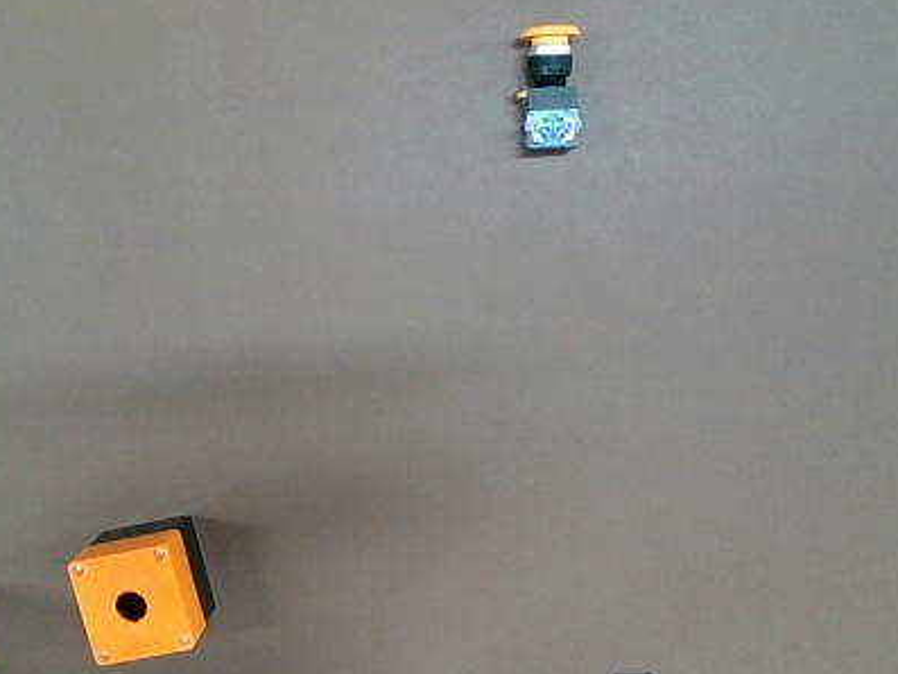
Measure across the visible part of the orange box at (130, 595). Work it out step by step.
True size ≈ 8.6 cm
Edge pixels: (80, 609), (204, 575)
Apparent size = √((204 - 80)² + (609 - 575)²) = 129 px
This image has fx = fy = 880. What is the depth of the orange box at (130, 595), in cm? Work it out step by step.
Distance = focal length × true size / apparent size = 880 × 8.6 / 129 = 58.7 cm
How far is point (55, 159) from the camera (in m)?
0.61
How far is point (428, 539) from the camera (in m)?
0.65
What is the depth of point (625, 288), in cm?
61.3
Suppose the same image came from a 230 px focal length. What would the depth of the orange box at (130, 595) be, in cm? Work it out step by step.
Distance = focal length × true size / apparent size = 230 × 8.6 / 129 = 15.3 cm
